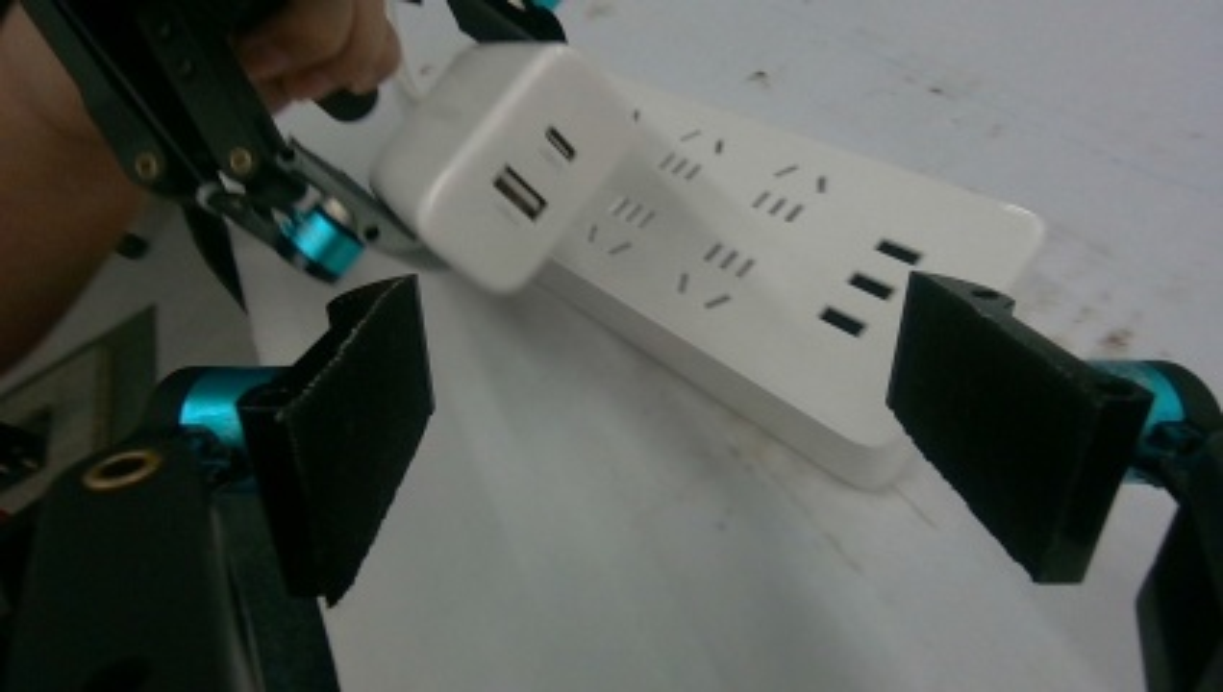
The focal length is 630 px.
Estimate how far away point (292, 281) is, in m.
0.303
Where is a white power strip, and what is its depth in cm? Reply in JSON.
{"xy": [754, 237], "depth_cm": 19.6}
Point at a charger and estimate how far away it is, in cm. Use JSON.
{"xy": [497, 160], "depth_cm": 13.4}
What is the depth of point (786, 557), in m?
0.171
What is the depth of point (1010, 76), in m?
0.240
